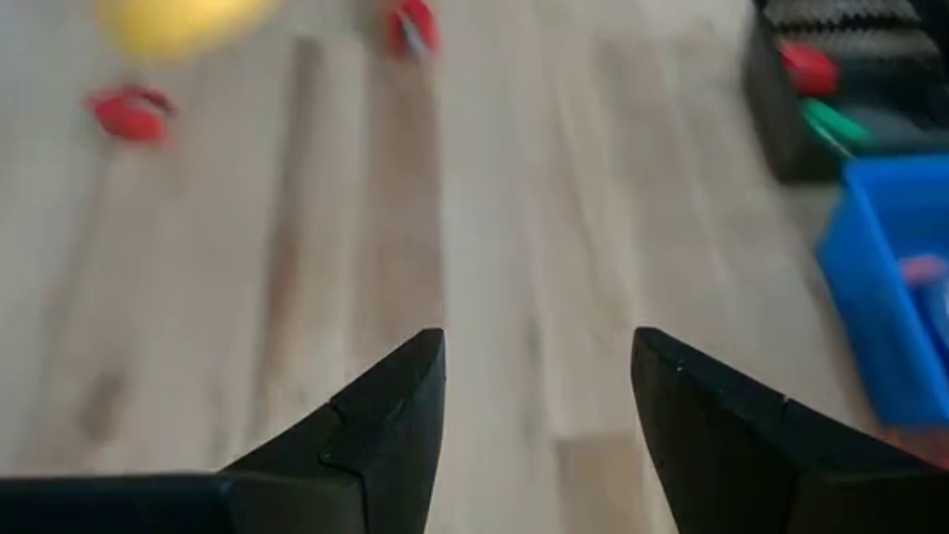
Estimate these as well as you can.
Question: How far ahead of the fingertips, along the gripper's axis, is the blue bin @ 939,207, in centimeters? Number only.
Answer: 16.0

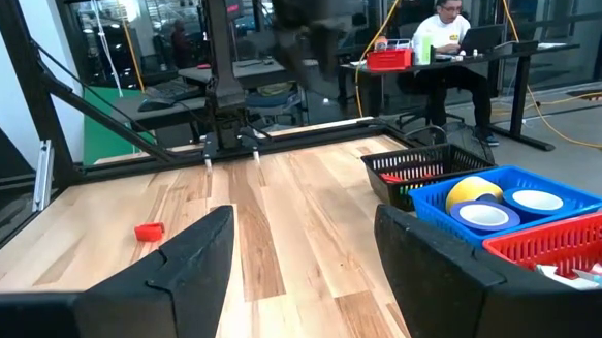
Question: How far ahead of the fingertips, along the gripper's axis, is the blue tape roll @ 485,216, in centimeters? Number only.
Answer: 20.2

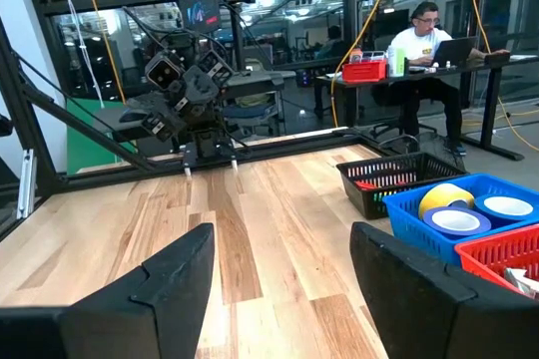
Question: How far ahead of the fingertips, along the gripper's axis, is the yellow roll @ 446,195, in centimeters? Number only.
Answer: 25.2

